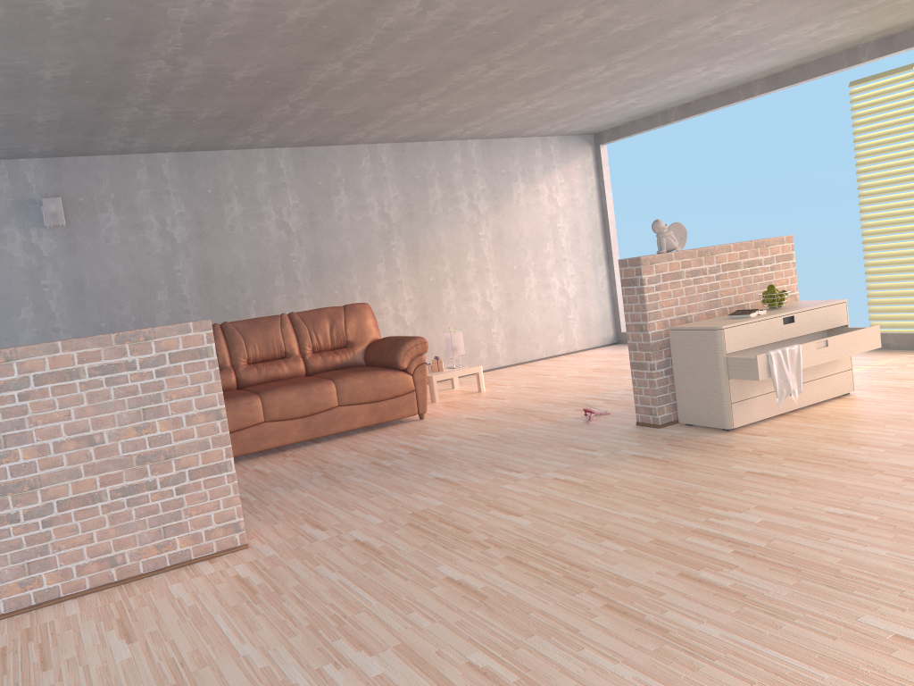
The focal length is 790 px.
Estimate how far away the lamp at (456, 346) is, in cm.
732.0
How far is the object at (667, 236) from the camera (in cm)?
501.0
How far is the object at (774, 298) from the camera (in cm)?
504.8
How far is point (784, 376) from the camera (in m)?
4.410
